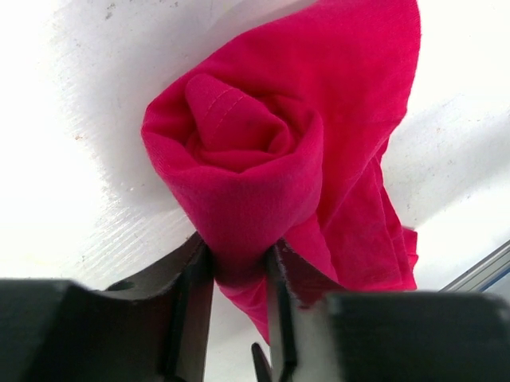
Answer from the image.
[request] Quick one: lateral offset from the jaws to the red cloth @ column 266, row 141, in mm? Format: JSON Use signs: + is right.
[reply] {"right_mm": 11}
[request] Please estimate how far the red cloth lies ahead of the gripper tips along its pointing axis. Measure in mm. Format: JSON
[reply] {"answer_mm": 14}
